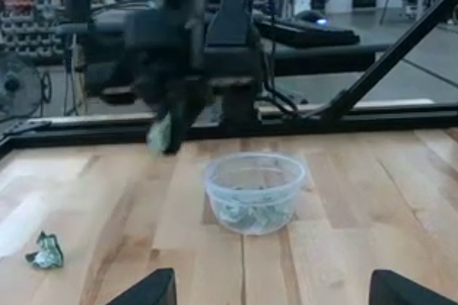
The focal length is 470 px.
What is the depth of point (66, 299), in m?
0.387
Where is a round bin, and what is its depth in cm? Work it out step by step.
Location: (254, 191)
Edges: (206, 194), (298, 194)
Apparent size = 298 - 206 = 92 px
Real size ≈ 8.9 cm
Distance = focal length × real size / apparent size = 470 × 8.9 / 92 = 45.5 cm
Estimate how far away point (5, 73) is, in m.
3.408
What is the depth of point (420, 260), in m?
0.417
